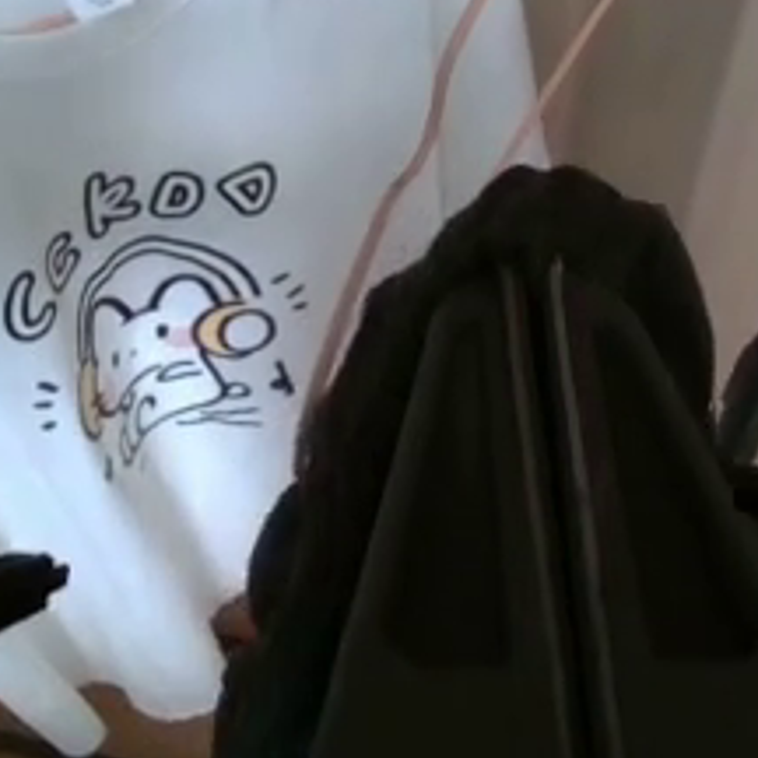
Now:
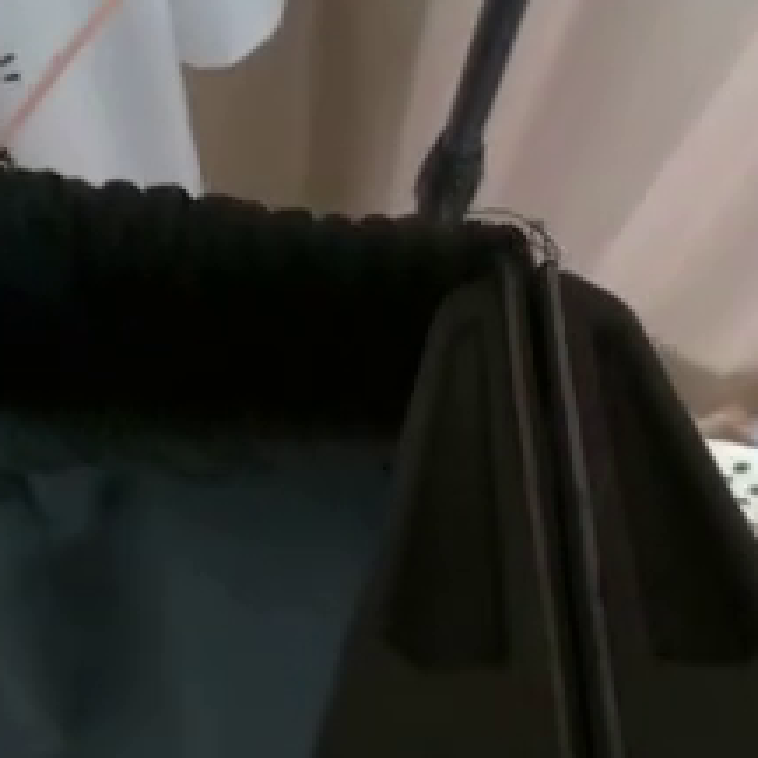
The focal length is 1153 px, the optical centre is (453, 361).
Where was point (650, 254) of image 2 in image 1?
out of view
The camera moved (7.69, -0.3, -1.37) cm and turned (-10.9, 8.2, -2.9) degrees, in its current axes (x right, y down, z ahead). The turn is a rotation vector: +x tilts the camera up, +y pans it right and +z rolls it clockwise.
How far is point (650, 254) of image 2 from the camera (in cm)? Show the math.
Same point in image 1: out of view, so can't triangulate
Depth by eye ≈ 113.8 cm
